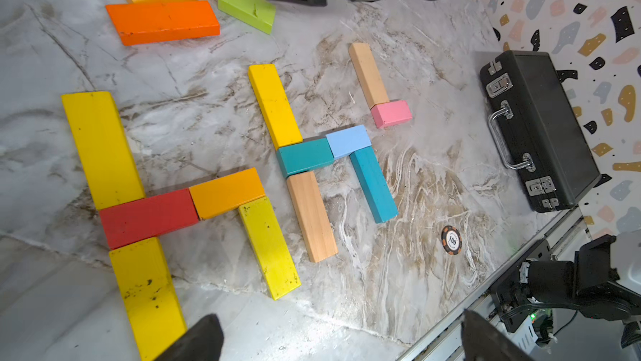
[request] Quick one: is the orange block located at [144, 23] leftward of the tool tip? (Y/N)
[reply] Y.
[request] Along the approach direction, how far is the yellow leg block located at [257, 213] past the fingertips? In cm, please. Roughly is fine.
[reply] 14 cm.
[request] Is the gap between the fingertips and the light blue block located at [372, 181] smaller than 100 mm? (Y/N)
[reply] N.
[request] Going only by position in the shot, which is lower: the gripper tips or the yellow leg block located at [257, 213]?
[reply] The gripper tips.
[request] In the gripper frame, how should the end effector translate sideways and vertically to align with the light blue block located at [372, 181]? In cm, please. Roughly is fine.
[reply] Right: 4 cm, down: 4 cm.
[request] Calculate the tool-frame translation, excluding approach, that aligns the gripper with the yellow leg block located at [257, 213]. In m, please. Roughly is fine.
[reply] Left: 0.08 m, down: 0.04 m.
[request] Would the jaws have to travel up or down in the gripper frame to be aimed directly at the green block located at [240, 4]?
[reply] Up.
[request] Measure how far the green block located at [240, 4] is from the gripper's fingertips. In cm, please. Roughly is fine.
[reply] 33 cm.
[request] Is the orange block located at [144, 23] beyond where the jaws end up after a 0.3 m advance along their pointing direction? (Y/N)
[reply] N.
